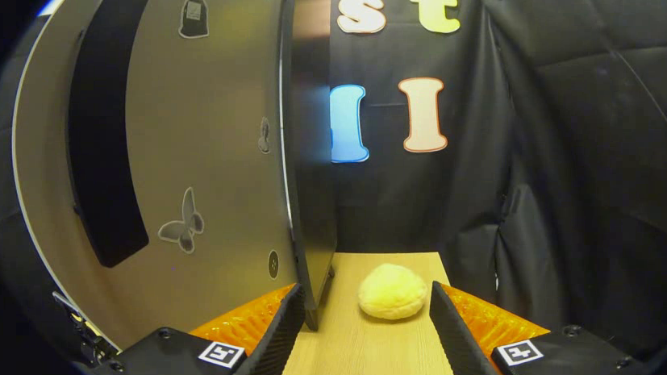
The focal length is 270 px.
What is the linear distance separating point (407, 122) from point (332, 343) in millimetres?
782

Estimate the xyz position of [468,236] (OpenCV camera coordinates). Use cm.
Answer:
(51.4, 22.2, 87.4)

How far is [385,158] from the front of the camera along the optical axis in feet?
2.876

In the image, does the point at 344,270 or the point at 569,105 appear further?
the point at 344,270

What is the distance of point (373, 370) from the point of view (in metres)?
0.326

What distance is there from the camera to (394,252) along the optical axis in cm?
95.4

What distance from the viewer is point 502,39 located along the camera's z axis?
1.993 feet

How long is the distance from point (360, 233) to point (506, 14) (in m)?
1.075

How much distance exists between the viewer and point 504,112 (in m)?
0.722

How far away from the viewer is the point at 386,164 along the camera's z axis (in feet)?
2.889

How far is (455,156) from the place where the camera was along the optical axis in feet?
2.740

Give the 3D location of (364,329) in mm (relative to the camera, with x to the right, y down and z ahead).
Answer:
(52, 328, 444)

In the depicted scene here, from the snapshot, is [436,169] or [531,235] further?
[436,169]

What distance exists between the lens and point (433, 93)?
31.38 inches

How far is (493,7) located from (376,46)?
514 millimetres

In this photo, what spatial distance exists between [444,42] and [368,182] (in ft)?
2.212

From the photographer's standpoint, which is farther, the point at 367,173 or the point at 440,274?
the point at 367,173

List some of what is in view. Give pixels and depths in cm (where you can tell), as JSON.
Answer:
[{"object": "yellow plush", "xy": [392, 292], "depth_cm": 46.7}, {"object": "cabinet door", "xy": [202, 151]}]
